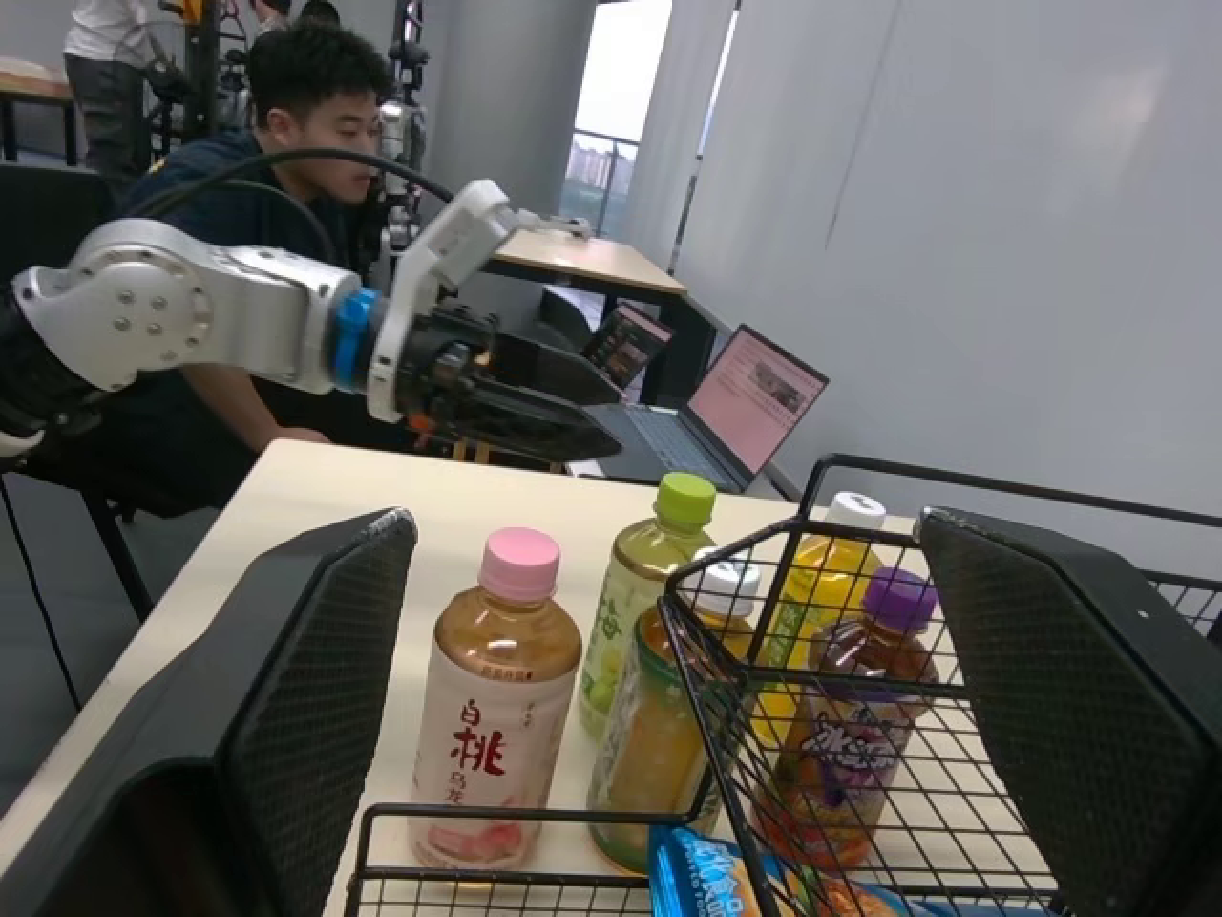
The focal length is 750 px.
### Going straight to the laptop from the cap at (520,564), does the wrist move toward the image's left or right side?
right

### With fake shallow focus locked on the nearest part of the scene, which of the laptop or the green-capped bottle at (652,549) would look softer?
the laptop

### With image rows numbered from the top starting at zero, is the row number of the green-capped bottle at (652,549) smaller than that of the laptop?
no

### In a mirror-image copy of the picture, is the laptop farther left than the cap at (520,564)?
yes

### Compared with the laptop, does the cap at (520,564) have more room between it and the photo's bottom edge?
no

